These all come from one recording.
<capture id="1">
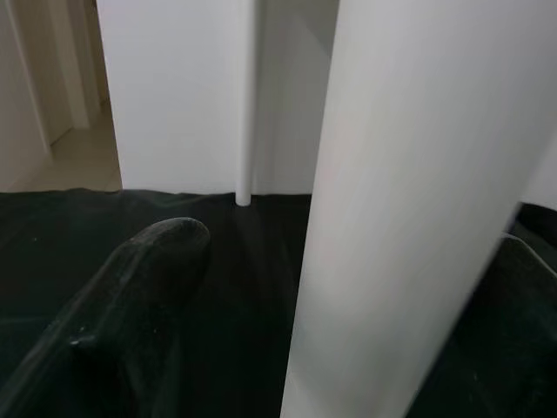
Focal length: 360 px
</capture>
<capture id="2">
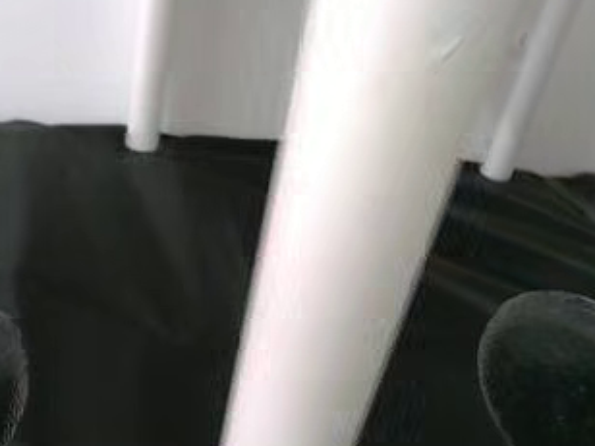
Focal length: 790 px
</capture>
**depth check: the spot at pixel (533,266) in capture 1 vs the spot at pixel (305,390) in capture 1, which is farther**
spot at pixel (305,390) in capture 1

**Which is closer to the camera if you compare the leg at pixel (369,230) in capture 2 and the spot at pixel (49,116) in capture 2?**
leg at pixel (369,230) in capture 2

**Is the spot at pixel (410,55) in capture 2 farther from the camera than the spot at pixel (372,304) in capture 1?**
Yes

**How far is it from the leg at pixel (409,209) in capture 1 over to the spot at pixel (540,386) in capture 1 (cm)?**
3.7

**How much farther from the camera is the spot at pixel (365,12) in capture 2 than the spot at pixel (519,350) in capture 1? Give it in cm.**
6.8

